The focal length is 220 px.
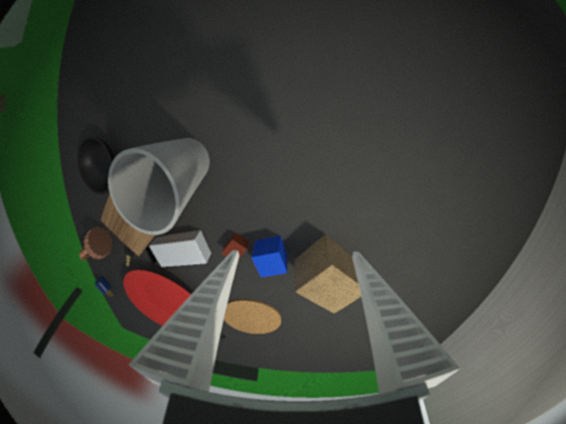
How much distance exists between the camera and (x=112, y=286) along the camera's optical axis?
345mm

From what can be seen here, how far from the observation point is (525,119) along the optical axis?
0.495ft

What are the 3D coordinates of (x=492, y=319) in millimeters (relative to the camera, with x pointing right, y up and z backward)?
(480, -254, -294)

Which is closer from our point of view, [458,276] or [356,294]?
[356,294]

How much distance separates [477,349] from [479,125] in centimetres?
51.4

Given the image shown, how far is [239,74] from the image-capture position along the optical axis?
175 mm

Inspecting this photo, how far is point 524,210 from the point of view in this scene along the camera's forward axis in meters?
0.219

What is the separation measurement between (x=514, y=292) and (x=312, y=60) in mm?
577

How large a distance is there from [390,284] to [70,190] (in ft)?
1.794

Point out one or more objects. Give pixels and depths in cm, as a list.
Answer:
- bowl (94, 163): 21.5 cm
- coaster (251, 316): 33.5 cm
- cup (151, 185): 18.5 cm
- key (128, 254): 28.9 cm
- block (270, 256): 23.3 cm
- box (327, 275): 21.3 cm

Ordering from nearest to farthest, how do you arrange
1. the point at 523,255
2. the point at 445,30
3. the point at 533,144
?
the point at 445,30, the point at 533,144, the point at 523,255

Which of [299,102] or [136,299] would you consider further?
[136,299]

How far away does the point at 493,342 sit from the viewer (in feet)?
0.866

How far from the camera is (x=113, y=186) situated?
0.456ft

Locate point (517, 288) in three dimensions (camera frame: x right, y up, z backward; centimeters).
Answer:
(50.0, -16.8, -24.9)

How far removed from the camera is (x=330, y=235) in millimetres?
255

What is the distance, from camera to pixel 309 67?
6.67 inches

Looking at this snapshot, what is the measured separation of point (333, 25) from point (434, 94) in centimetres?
12.6
